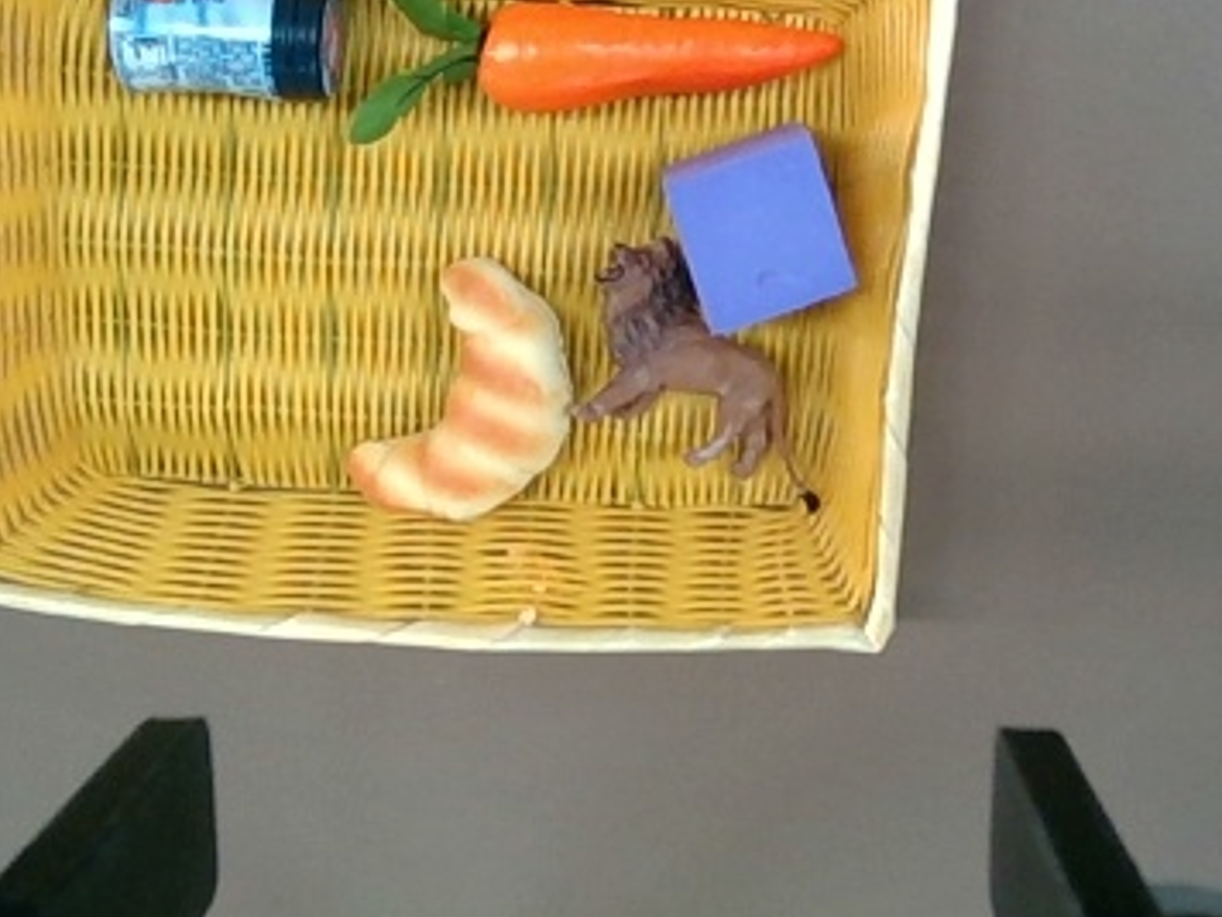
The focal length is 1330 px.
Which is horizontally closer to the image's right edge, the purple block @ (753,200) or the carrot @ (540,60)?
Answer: the purple block
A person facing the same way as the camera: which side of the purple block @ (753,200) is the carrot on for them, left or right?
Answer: left
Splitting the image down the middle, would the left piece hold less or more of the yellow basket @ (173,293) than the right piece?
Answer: more
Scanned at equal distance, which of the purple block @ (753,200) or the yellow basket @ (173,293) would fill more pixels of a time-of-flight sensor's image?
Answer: the yellow basket
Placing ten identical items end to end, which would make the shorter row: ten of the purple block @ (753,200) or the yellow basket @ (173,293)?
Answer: the purple block
